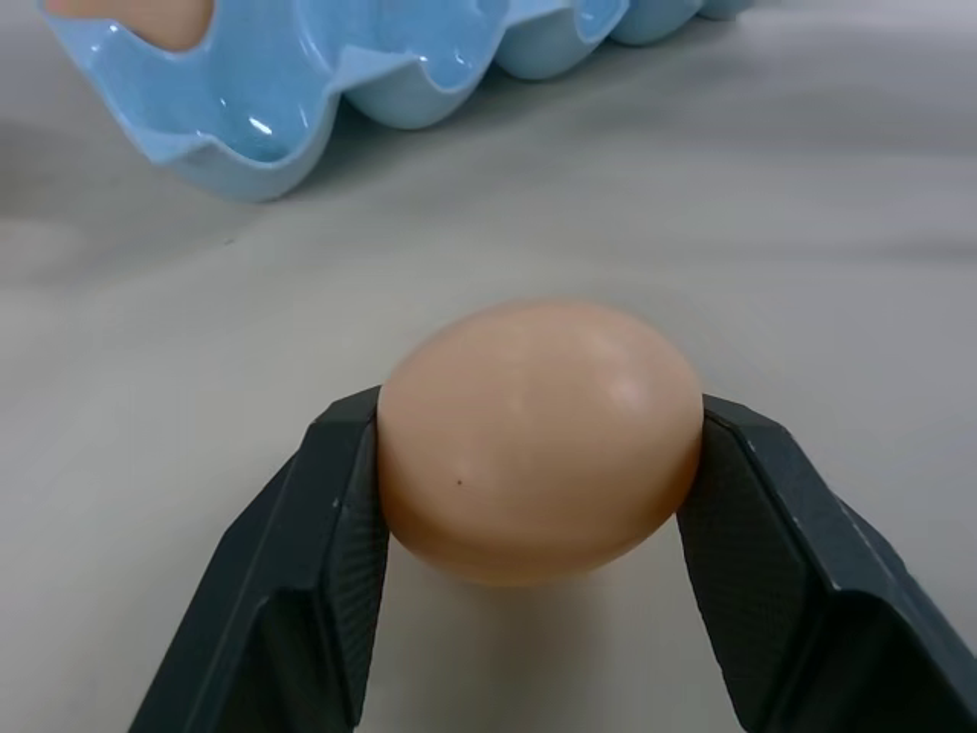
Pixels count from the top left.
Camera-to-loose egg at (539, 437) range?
7.4 centimetres
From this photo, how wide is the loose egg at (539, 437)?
4.3 centimetres
